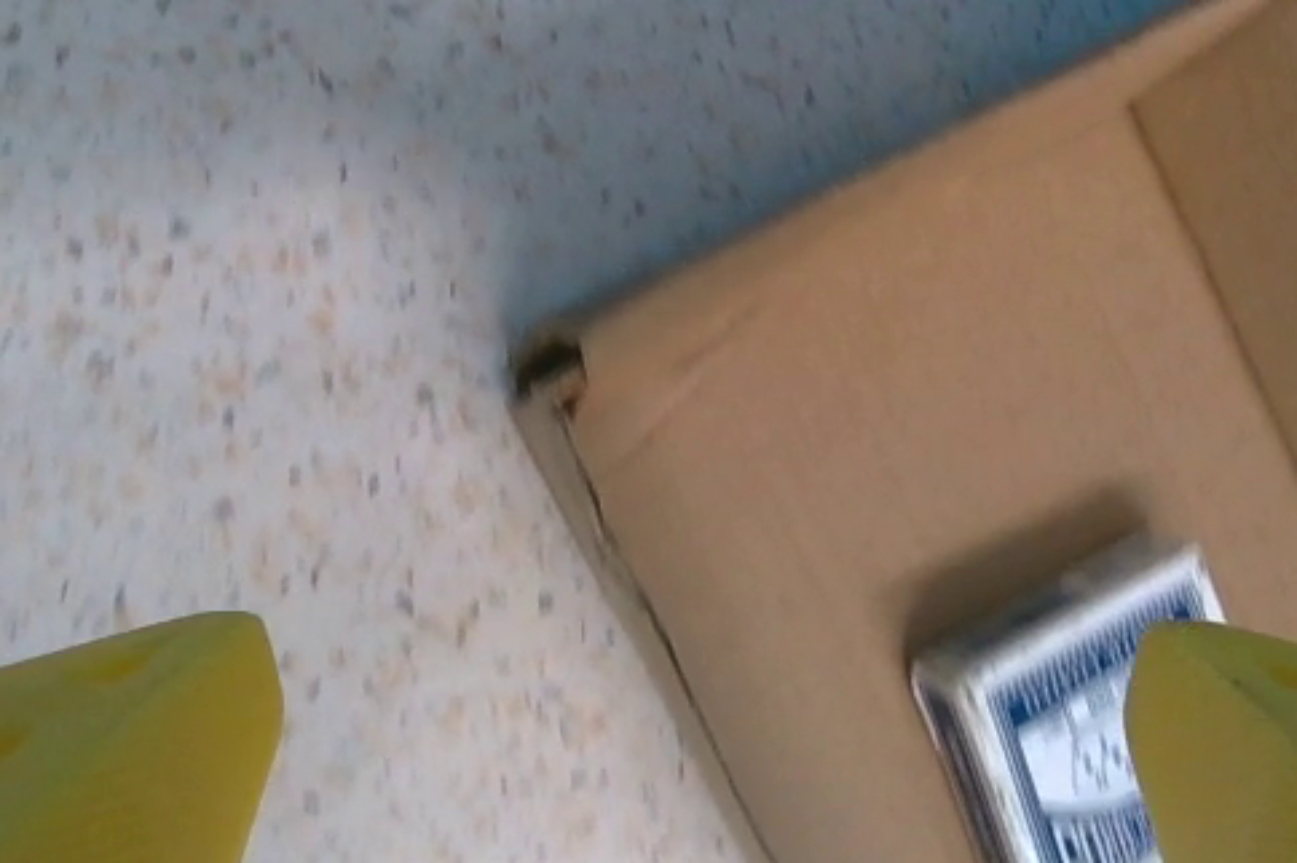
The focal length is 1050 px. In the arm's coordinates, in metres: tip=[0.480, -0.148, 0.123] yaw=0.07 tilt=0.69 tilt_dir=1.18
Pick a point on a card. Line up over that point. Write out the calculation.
Card: pixel (1075, 746)
Going straight down, the gripper lands at: (502, 546)
Offset right in the image ≈ 0.110 m
Offset up in the image ≈ -0.040 m
Image right, in the arm's axes = (cos(yaw), sin(yaw)) = (cos(0.07), sin(0.07)) = (0.998, 0.070)
Image up, in the arm's axes = (-sin(yaw), cos(yaw)) = (-0.070, 0.998)
Move = offset right × image right + offset up × image up = 0.110 × (0.998, 0.070) + (-0.040) × (-0.070, 0.998) = (0.113, -0.032) m
Target = tip + move = (0.480, -0.148) + (0.113, -0.032) = (0.593, -0.180) m
Length of the move = √(0.113² + (-0.032)²) = 0.117 m
Lined up already (within 0.02 m)? 0.117 ≥ 0.02, so no
